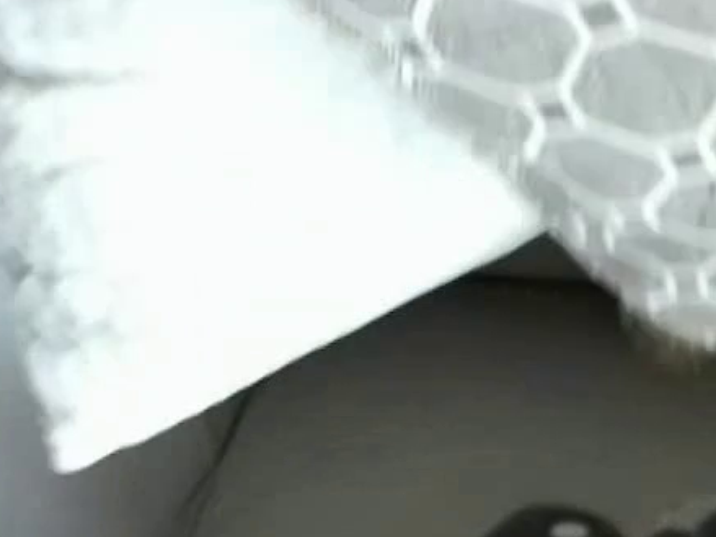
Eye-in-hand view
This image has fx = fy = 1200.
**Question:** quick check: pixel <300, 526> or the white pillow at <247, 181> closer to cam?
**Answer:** the white pillow at <247, 181>

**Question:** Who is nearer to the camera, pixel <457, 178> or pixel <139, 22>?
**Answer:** pixel <139, 22>

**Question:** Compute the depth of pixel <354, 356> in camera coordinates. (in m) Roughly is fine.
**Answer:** 0.62m

